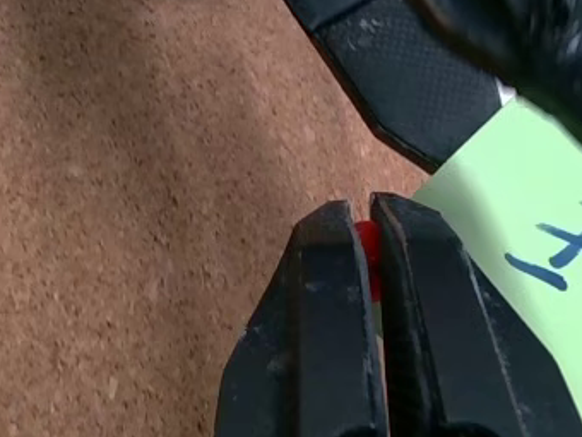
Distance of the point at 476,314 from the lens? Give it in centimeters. 7.1 cm
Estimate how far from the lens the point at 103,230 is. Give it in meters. 0.169 m
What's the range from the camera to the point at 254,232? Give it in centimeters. 19.9 cm
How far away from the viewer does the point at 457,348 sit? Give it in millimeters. 68 mm
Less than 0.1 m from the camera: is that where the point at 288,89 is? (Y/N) N
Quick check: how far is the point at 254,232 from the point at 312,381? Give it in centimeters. 13.5 cm
